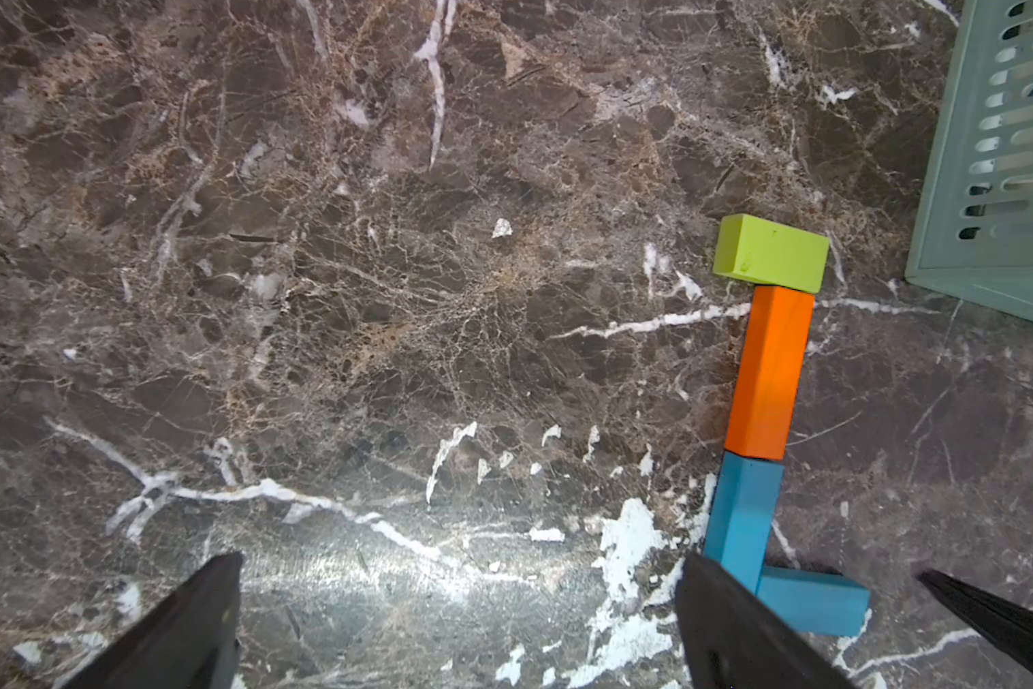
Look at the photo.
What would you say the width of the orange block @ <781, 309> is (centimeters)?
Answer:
3.4 cm.
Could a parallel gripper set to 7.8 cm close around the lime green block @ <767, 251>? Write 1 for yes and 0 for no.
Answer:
1
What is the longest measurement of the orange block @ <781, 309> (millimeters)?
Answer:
90 mm.
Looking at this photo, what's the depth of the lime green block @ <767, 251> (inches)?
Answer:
9.7 in.
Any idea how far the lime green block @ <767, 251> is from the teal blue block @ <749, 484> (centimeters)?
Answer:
12.1 cm.
